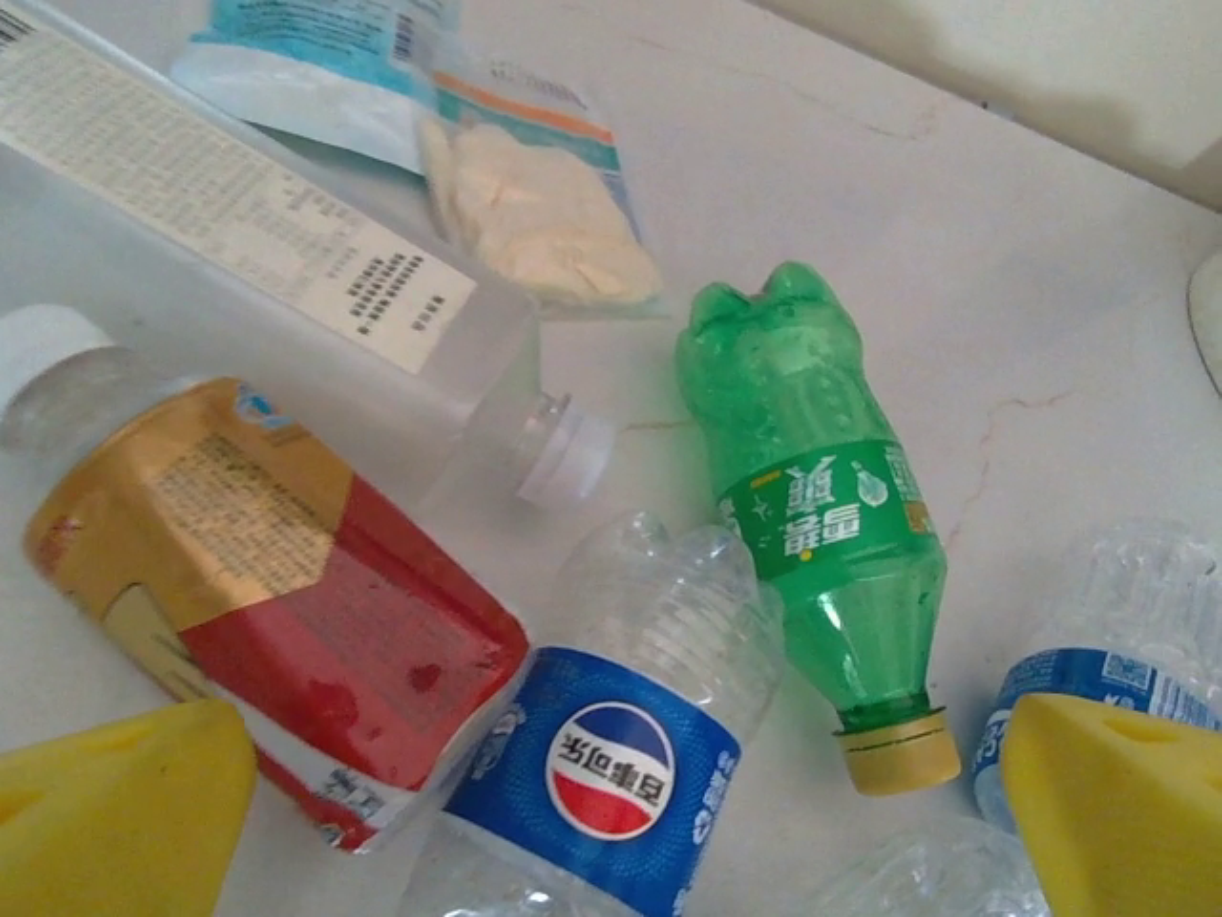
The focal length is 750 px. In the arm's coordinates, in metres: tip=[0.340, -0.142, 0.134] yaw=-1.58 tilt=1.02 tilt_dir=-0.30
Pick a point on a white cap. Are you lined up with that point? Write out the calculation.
White cap: pixel (41, 335)
Going straight down, the gripper lands at: (469, 790)
Error right in the image ≈ -0.100 m
Error up in the image ≈ 0.084 m
Image right, in the arm's axes = (cos(yaw), sin(yaw)) = (cos(-1.58), sin(-1.58)) = (-0.009, -1.000)
Image up, in the arm's axes = (-sin(yaw), cos(yaw)) = (1.000, -0.009)
Move = error right * image right + error up * image up = -0.100 * (-0.009, -1.000) + 0.084 * (1.000, -0.009) = (0.085, 0.099) m
New position = tip + move = (0.340, -0.142) + (0.085, 0.099) = (0.425, -0.043) m
Length of the move = sqrt(0.085^2 + 0.099^2) = 0.130 m
Lined up (within 0.02 m)? 0.130 >= 0.02, so no
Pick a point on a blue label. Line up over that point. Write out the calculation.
Blue label: pixel (600, 774)
Going straight down, the gripper lands at: (469, 790)
Error right in the image ≈ 0.023 m
Error up in the image ≈ 0.002 m
Image right, in the arm's axes = (cos(yaw), sin(yaw)) = (cos(-1.58), sin(-1.58)) = (-0.009, -1.000)
Image up, in the arm's axes = (-sin(yaw), cos(yaw)) = (1.000, -0.009)
Move = error right * image right + error up * image up = 0.023 * (-0.009, -1.000) + 0.002 * (1.000, -0.009) = (0.002, -0.023) m
New position = tip + move = (0.340, -0.142) + (0.002, -0.023) = (0.342, -0.165) m
Length of the move = sqrt(0.002^2 + (-0.023)^2) = 0.023 m
Lined up before moving (within 0.02 m)? 0.023 >= 0.02, so no
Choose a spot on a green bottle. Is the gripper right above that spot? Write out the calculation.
Green bottle: pixel (812, 476)
Going straight down, the gripper lands at: (469, 790)
Error right in the image ≈ 0.086 m
Error up in the image ≈ 0.082 m
Image right, in the arm's axes = (cos(yaw), sin(yaw)) = (cos(-1.58), sin(-1.58)) = (-0.009, -1.000)
Image up, in the arm's axes = (-sin(yaw), cos(yaw)) = (1.000, -0.009)
Move = error right * image right + error up * image up = 0.086 * (-0.009, -1.000) + 0.082 * (1.000, -0.009) = (0.081, -0.087) m
New position = tip + move = (0.340, -0.142) + (0.081, -0.087) = (0.421, -0.229) m
Length of the move = sqrt(0.081^2 + (-0.087)^2) = 0.119 m
Lined up (within 0.02 m)? 0.119 >= 0.02, so no
